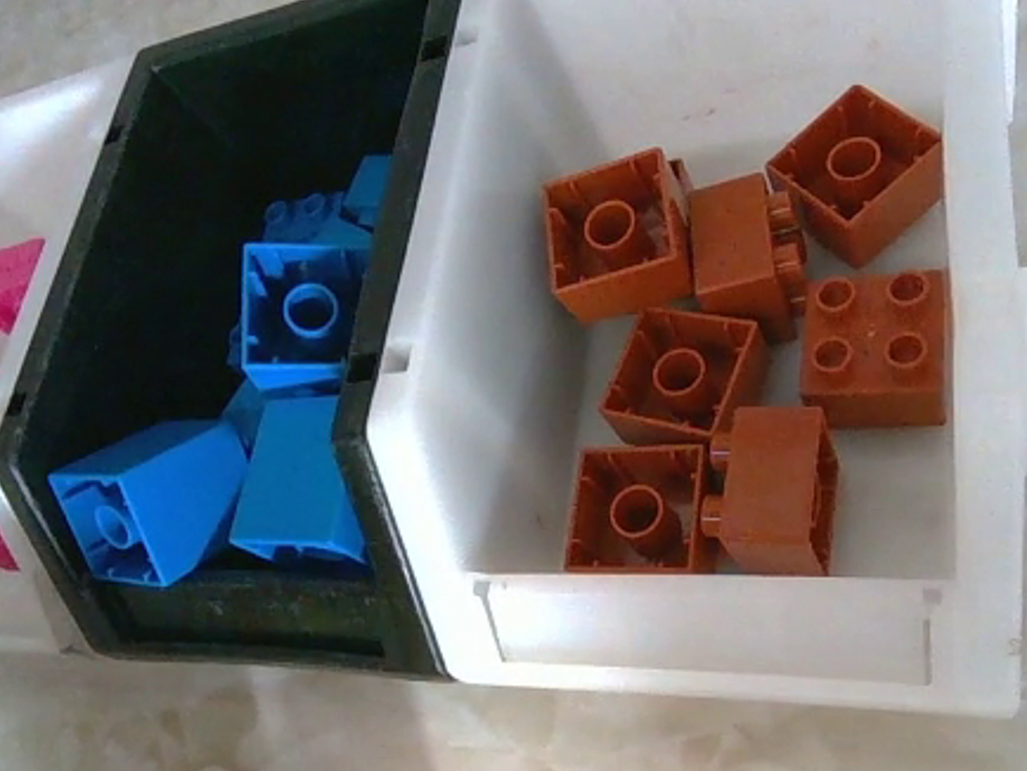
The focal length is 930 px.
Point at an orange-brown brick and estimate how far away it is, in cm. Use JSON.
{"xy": [876, 329], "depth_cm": 21.3}
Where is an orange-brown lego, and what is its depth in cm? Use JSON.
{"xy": [860, 171], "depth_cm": 23.7}
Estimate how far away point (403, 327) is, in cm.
19.6
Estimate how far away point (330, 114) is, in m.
0.284
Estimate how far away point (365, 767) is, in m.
0.254
